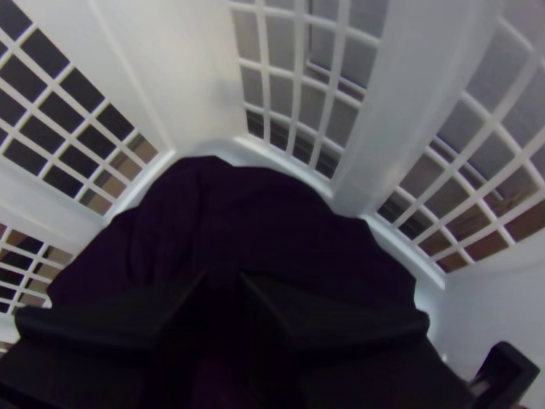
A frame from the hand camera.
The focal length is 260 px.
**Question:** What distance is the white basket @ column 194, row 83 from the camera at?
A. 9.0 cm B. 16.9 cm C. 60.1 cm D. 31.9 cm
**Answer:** B.

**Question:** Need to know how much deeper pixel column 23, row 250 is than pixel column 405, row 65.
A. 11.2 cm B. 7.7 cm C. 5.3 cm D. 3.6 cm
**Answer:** C.

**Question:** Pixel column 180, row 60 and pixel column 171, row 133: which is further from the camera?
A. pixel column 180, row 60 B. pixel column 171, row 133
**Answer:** B.

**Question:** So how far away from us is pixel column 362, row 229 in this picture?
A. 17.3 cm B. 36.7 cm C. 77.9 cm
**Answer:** A.

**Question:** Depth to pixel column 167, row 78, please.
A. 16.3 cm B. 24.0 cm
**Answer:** A.

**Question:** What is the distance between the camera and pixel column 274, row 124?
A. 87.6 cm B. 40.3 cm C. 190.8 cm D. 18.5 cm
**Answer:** D.

